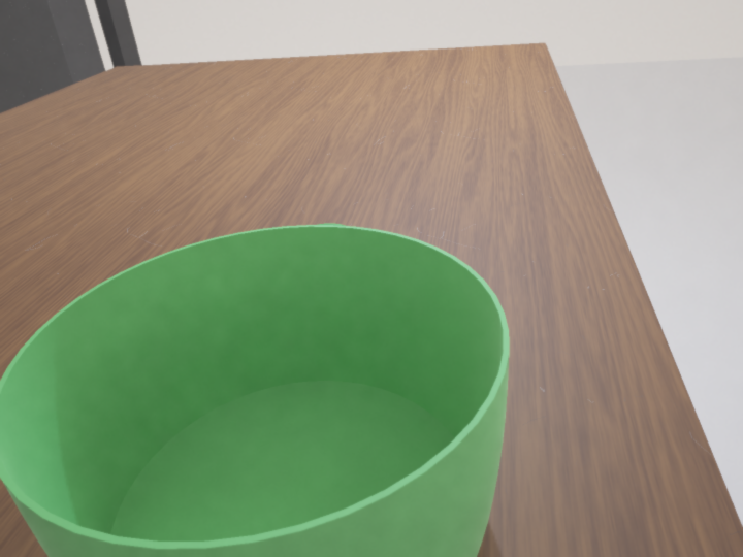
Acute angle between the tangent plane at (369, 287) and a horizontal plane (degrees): 88 degrees
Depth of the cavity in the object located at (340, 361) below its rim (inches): 3.2in
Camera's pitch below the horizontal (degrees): 30 degrees
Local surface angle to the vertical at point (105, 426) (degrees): 6 degrees
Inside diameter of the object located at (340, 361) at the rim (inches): 6.2in
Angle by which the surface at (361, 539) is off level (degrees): 90 degrees
